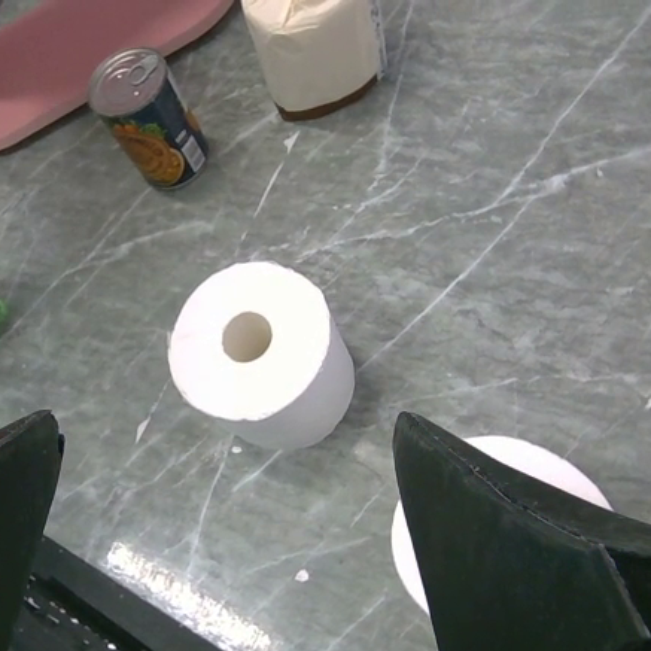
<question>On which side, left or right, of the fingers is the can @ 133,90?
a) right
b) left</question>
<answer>b)</answer>
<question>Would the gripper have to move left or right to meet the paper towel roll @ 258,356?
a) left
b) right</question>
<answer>b)</answer>
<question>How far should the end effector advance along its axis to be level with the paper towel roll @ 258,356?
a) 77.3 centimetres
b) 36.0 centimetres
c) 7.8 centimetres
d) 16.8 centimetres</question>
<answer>d)</answer>
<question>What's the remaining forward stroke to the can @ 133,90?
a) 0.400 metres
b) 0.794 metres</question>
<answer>a)</answer>
